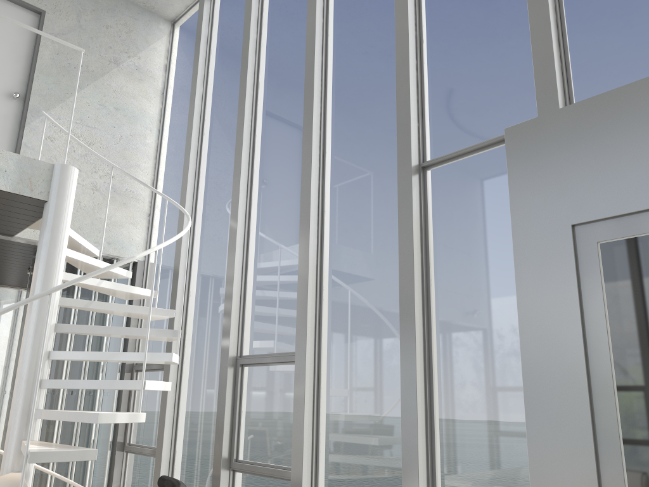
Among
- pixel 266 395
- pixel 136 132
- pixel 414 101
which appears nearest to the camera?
pixel 414 101

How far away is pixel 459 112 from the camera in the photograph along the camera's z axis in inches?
132

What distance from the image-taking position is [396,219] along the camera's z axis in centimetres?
356

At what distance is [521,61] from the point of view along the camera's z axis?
3.11m

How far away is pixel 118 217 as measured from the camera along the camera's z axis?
5915 millimetres

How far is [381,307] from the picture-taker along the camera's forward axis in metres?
3.50

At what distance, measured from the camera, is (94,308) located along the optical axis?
431 centimetres

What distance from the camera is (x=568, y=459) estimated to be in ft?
7.88

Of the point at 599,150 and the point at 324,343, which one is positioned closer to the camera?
the point at 599,150

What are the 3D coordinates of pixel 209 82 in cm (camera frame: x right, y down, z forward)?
(-120, -167, 584)

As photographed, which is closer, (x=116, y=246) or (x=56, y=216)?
(x=56, y=216)

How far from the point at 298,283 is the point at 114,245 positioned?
275 cm

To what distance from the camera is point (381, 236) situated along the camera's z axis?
11.9ft

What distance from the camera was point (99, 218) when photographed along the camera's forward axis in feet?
18.9

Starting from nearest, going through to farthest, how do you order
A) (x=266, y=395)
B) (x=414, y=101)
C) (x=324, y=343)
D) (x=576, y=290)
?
(x=576, y=290) < (x=414, y=101) < (x=324, y=343) < (x=266, y=395)

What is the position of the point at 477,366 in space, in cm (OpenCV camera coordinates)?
(80, 64, 293)

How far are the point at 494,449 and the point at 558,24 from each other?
221 cm

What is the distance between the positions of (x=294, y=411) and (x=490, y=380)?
1.41 metres

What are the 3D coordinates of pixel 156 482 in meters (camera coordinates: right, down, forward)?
(-1.43, 2.04, 4.79)

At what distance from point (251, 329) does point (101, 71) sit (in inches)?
139

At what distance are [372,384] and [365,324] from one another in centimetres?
38

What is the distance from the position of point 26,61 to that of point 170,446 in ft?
13.1

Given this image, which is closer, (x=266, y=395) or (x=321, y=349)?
(x=321, y=349)
